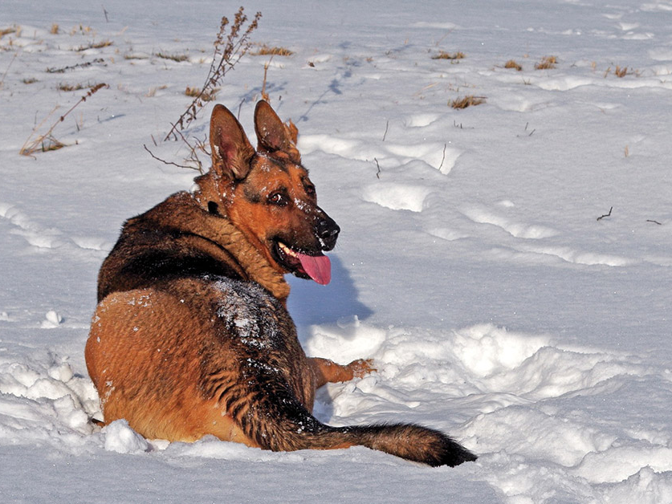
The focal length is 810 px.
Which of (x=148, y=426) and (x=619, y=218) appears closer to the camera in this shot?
(x=148, y=426)

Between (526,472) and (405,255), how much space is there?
3389 millimetres

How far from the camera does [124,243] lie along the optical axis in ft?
15.2

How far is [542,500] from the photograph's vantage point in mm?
2711

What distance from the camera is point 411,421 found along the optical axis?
3.79m

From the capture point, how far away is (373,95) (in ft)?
32.2

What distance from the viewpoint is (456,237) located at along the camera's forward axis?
21.3ft

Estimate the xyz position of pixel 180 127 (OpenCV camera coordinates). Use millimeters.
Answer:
(-1706, -1368, 8884)

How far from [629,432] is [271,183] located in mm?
2400

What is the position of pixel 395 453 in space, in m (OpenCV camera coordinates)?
(0.22, 0.74, 2.94)

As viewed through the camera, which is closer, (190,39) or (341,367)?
(341,367)

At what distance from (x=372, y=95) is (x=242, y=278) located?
5.69 m

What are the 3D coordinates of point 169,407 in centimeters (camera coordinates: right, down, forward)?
(-68, 63, 331)

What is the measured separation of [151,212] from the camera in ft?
16.1

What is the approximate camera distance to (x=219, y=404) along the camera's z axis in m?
3.20

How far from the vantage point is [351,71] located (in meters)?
10.9

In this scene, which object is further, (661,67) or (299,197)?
(661,67)

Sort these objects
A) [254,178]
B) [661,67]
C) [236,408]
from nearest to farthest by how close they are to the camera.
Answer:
1. [236,408]
2. [254,178]
3. [661,67]

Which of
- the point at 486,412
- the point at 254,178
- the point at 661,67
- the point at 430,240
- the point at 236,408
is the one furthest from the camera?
the point at 661,67

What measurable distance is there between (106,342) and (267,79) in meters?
7.31

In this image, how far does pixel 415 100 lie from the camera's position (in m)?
9.59

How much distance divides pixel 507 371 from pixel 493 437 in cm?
115

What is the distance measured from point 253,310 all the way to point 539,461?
1.42m
